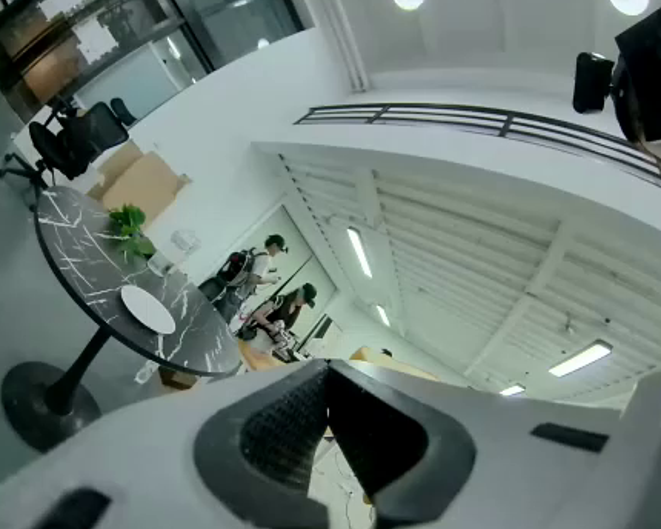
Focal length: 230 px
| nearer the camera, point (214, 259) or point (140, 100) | Point (140, 100). |
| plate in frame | Yes. |
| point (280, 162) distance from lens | 3.77m. |
